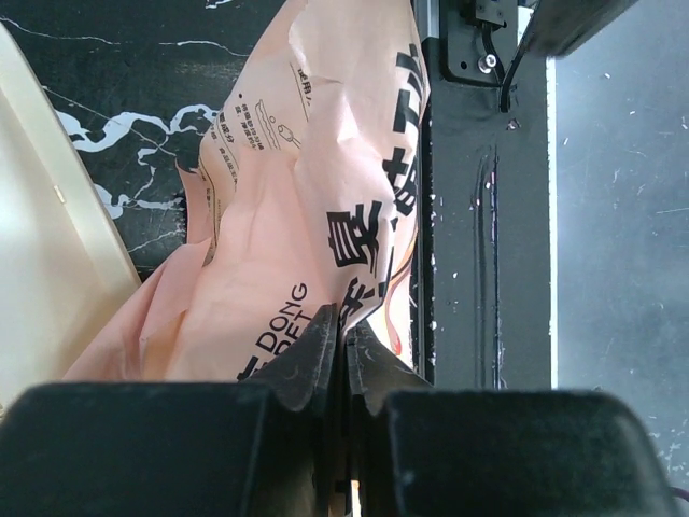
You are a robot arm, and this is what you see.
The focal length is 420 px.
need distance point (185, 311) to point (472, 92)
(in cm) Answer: 29.0 cm
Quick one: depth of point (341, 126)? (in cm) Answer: 11.6 cm
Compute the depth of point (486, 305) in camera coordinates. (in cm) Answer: 34.5 cm
